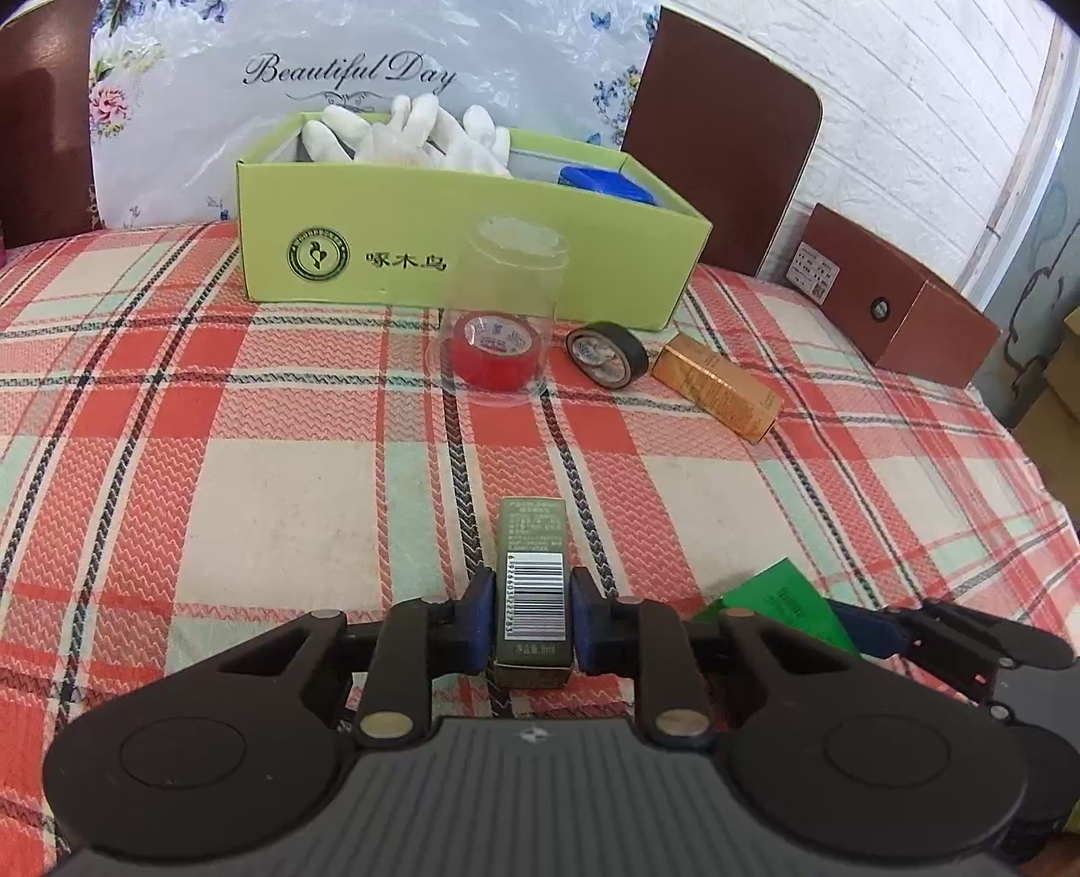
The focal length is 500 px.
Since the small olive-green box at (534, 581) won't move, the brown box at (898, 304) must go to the left in the image to meet it.
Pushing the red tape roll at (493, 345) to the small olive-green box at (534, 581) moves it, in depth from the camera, closer
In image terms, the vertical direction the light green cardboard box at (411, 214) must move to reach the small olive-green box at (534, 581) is down.
